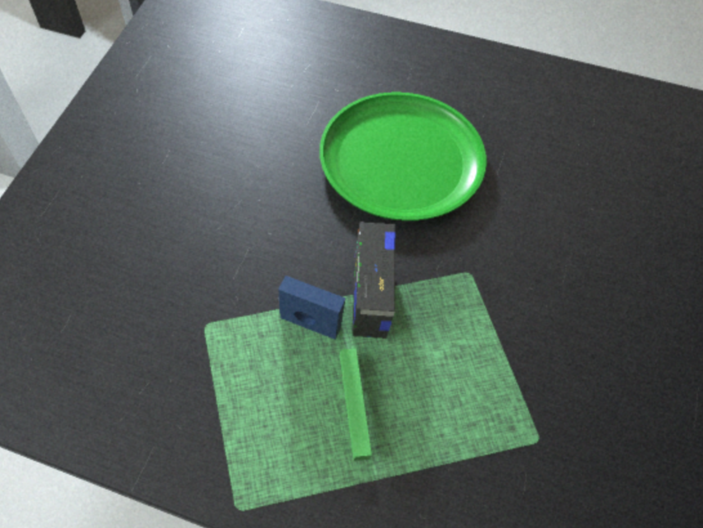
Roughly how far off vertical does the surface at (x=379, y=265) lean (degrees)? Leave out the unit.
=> 90
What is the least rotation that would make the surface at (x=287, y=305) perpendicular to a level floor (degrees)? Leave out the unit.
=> 0
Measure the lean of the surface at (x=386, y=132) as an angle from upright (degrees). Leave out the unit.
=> 90
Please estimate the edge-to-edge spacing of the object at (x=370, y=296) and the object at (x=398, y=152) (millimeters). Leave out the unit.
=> 48
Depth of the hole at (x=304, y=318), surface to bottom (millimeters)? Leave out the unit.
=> 8
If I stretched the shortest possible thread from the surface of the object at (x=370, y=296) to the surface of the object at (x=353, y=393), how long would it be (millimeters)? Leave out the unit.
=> 24
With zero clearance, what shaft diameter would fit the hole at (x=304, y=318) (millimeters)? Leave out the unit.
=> 29
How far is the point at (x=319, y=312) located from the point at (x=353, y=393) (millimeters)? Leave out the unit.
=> 103
